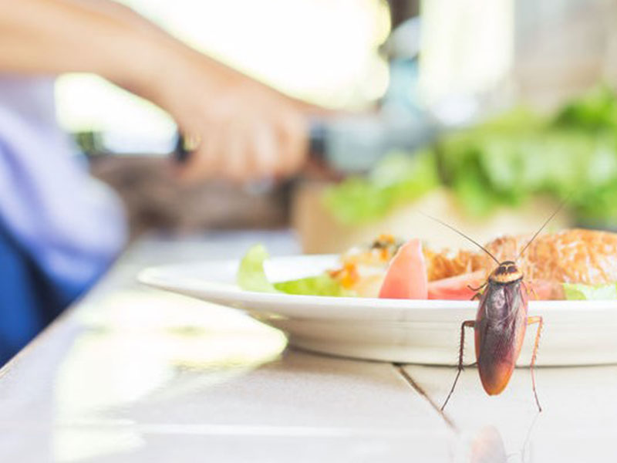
Measured along its longest side, the cockroach is about 6.6 centimeters.
The cockroach sits 48.1 centimeters from the camera.
